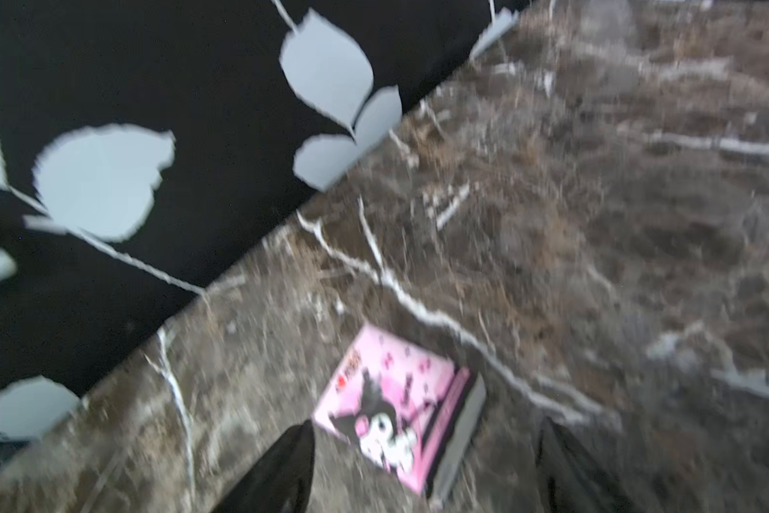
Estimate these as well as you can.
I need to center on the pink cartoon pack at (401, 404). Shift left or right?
left
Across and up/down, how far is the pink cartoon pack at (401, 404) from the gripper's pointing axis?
left: 0.010 m and down: 0.043 m
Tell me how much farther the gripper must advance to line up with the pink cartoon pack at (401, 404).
about 0.045 m
